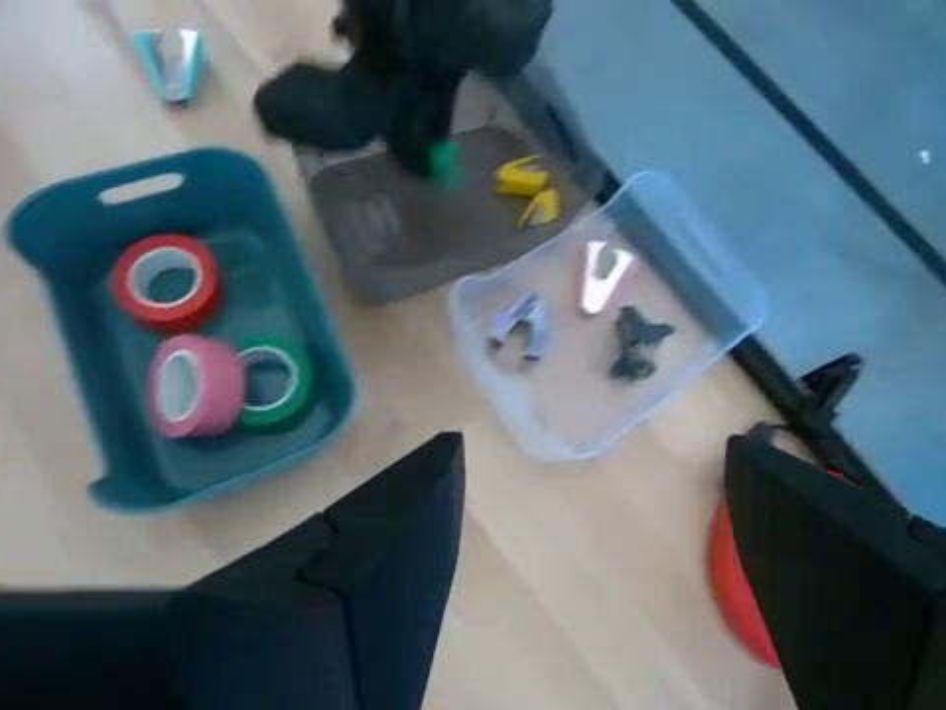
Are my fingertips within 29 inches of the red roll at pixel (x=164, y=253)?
Yes.
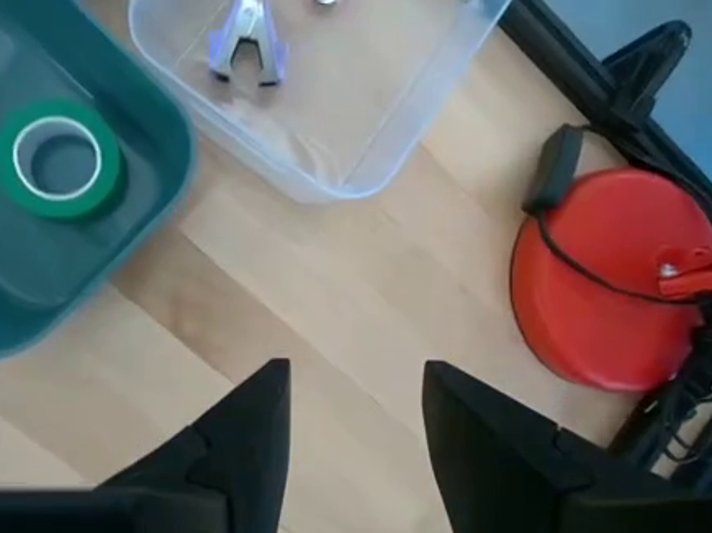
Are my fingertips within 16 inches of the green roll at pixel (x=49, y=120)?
Yes.
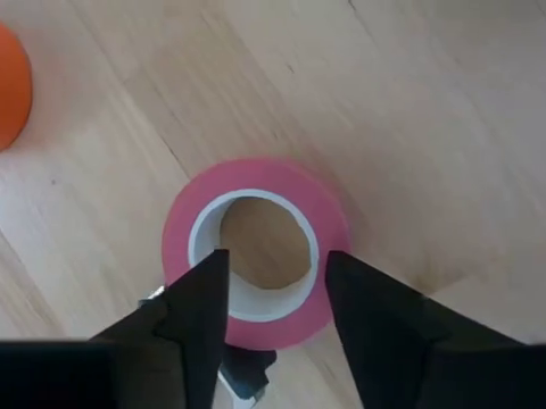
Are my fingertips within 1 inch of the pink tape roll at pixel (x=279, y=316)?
Yes.
